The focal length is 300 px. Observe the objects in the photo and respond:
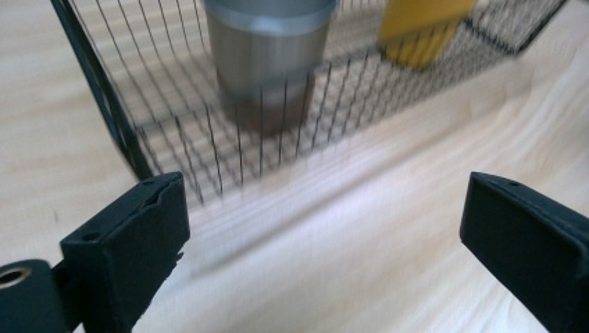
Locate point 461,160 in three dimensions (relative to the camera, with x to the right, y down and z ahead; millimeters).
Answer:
(125, -5, 225)

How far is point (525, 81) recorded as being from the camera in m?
0.289

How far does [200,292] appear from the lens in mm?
156

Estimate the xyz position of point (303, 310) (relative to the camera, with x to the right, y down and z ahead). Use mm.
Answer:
(5, 75, 156)

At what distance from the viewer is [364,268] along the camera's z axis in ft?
0.563

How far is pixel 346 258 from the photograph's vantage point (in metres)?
0.174

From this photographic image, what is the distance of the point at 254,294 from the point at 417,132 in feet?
0.555

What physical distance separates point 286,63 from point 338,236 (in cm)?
10.4

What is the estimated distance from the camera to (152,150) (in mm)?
198

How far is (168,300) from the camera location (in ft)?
0.499

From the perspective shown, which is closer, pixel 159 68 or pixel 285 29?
pixel 285 29

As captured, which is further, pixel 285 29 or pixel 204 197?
pixel 204 197

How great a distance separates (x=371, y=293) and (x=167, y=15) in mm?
300

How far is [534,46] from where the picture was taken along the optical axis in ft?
1.077

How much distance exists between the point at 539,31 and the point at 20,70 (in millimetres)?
451

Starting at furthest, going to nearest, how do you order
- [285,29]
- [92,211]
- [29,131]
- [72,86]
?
[72,86], [29,131], [92,211], [285,29]

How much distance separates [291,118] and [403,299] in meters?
0.131

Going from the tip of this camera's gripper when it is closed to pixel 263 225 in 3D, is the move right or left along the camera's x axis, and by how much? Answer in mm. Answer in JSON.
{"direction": "left", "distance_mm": 28}

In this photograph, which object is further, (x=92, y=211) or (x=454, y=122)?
(x=454, y=122)

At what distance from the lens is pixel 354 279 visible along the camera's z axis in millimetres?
168

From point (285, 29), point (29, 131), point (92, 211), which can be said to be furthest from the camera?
point (29, 131)

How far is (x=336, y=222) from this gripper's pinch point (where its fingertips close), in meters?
0.079

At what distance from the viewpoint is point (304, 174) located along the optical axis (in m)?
0.203

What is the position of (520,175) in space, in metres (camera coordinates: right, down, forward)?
(0.167, 0.006, 0.222)

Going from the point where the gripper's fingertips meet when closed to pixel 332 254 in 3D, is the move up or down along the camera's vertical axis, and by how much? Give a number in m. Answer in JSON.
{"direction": "down", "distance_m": 0.043}

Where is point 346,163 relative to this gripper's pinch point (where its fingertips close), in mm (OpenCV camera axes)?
(27, -10, 98)

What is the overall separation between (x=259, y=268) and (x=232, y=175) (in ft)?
0.204
